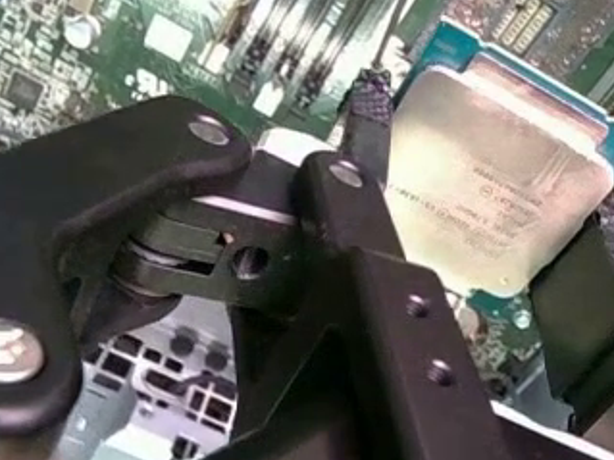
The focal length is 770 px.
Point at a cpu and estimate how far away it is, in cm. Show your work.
Position in the image: (503, 170)
Edges: (391, 117), (578, 228)
Apparent size = √((578 - 391)² + (228 - 117)²) = 217 px
Actual size ≈ 4.2 cm
Distance from the camera = focal length · actual size / apparent size = 770 · 4.2 / 217 = 14.9 cm
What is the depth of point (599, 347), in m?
0.131
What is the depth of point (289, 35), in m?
0.247
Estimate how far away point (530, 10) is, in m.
0.241
